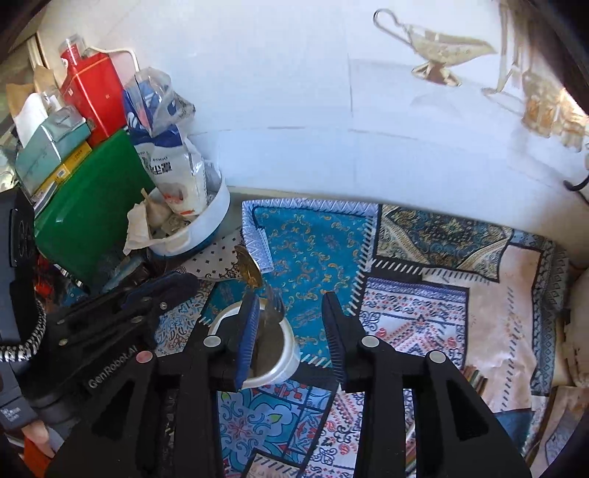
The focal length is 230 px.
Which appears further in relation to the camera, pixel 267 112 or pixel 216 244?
pixel 216 244

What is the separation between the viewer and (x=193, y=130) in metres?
0.345

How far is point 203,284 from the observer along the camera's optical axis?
369 millimetres

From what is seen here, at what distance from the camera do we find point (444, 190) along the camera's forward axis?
256 millimetres

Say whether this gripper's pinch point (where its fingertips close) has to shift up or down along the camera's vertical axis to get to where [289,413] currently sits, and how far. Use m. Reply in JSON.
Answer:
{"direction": "down", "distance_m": 0.179}

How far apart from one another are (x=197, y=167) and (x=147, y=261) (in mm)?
180

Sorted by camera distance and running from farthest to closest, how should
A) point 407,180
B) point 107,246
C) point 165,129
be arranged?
point 107,246, point 407,180, point 165,129

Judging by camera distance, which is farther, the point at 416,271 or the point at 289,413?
the point at 416,271

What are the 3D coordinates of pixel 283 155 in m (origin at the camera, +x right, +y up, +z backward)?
(-0.007, 0.134, -0.332)

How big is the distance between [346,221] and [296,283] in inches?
5.21

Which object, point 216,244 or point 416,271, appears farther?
point 216,244

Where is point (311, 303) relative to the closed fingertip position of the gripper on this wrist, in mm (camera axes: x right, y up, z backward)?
(32, -50, -185)

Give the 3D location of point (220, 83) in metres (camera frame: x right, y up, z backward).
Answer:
(-0.096, 0.226, -0.254)

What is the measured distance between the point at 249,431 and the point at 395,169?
40.0 centimetres

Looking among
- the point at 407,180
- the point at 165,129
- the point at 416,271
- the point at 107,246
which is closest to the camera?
the point at 165,129

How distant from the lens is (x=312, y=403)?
0.231 meters

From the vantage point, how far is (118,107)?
29.8 centimetres

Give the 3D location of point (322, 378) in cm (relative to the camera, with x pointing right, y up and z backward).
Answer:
(4.4, -17.2, -24.8)

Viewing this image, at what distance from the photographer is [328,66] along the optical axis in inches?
7.62

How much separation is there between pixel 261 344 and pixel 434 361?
19.0 cm

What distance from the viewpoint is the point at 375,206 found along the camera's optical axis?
315 millimetres

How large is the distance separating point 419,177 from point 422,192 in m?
0.028

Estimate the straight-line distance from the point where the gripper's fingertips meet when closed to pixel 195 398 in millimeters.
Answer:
83

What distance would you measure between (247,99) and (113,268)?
398mm

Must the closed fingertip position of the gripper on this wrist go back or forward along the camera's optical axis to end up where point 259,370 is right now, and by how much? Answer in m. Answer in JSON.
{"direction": "forward", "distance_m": 0.062}

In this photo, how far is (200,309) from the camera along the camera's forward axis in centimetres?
34.1

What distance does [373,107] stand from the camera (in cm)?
21.7
